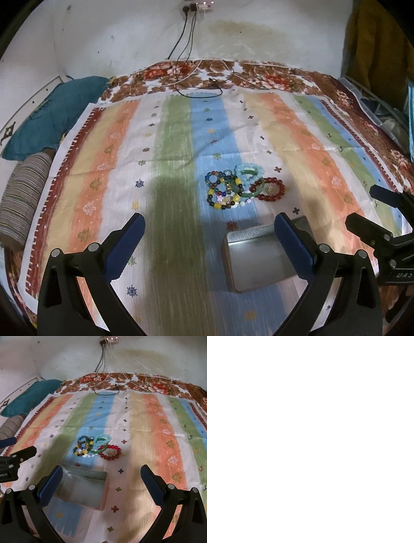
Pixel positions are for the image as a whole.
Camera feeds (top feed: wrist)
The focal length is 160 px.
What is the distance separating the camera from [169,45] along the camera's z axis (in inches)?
27.00

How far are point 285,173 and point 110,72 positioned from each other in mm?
1095

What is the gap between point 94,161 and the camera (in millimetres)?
381

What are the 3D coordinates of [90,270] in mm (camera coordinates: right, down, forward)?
(-56, 46, 47)

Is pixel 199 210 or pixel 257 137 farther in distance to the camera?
pixel 257 137

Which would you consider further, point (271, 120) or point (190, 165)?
point (271, 120)

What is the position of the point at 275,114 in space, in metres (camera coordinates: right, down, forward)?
(0.250, -0.212, 0.540)

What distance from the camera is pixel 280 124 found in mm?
496

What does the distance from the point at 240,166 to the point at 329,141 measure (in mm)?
393

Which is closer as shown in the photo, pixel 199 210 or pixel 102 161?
pixel 199 210

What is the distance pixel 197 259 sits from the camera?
0.786ft

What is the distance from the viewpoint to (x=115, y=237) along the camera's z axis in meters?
0.075

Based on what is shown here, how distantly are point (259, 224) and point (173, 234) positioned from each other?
0.163 metres

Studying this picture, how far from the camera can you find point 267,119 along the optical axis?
1.677ft

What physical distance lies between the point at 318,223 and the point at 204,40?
0.995 m

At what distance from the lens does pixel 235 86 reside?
0.671 metres

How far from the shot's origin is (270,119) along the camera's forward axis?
51.2 centimetres
